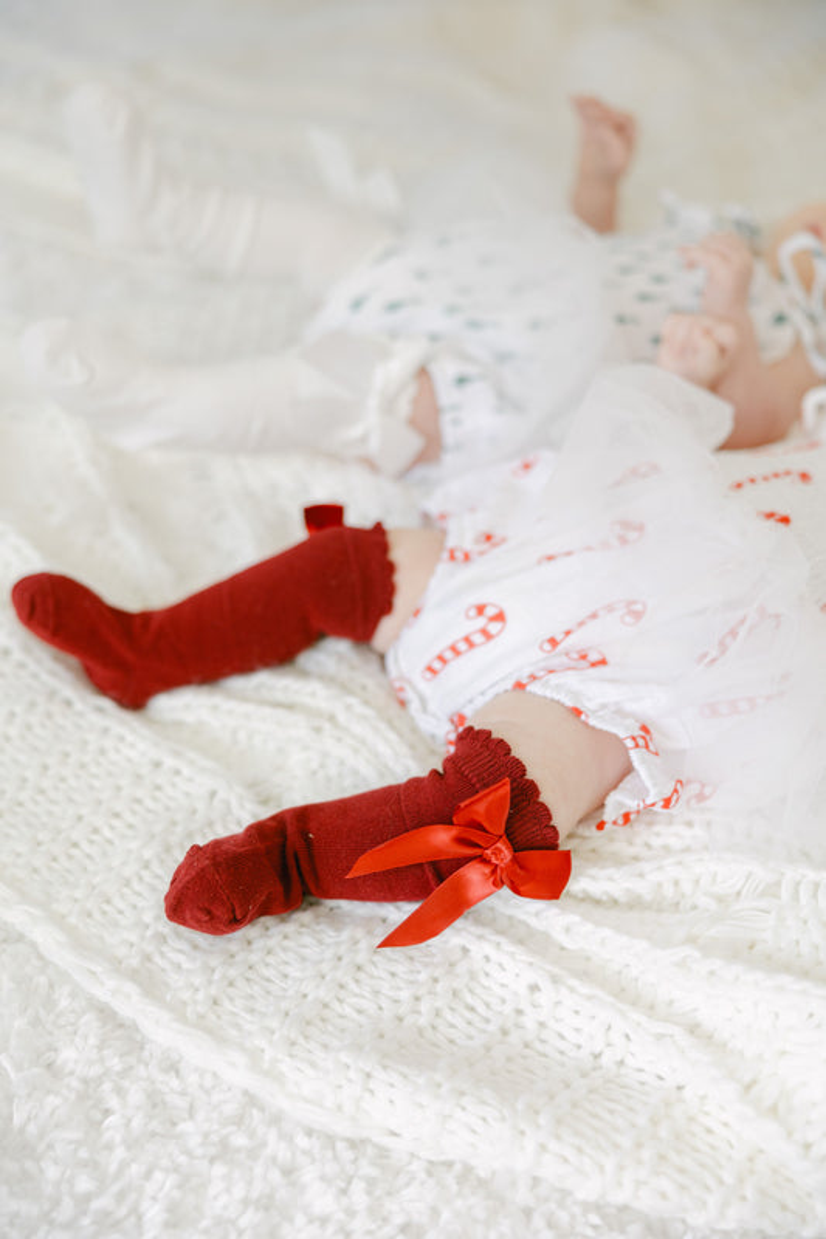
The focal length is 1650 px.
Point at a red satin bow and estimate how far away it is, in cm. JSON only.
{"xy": [476, 872], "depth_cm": 66.7}
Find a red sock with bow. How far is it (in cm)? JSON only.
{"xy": [399, 846], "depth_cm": 66.8}
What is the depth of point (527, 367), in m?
0.89
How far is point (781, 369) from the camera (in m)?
0.93
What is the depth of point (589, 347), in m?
0.88
